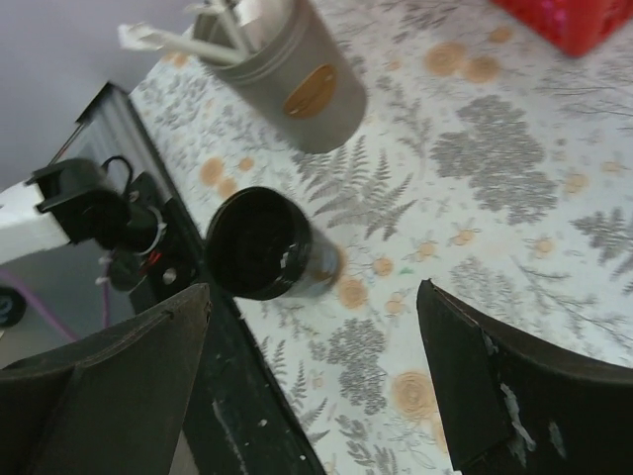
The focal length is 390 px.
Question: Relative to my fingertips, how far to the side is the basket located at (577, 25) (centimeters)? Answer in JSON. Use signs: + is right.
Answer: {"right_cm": 20.3}

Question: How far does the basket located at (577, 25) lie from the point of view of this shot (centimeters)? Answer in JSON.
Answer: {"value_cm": 30.0}

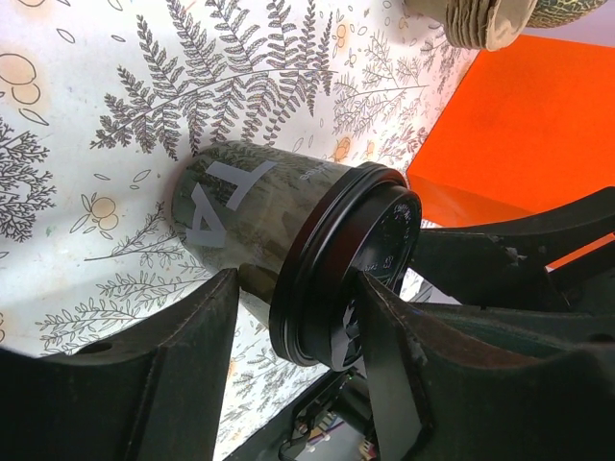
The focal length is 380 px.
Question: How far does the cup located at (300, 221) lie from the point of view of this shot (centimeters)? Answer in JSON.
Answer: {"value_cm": 13.6}

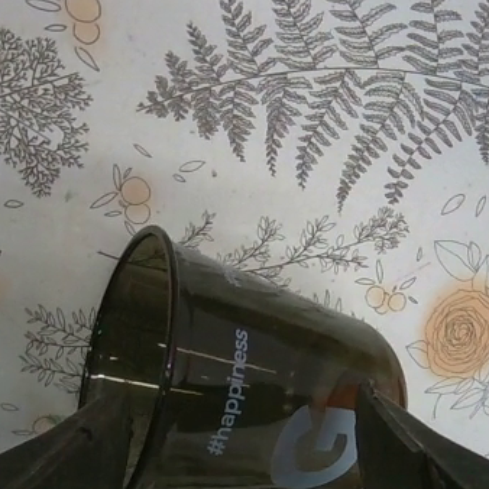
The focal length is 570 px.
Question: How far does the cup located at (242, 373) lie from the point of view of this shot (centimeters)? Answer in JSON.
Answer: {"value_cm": 14.1}

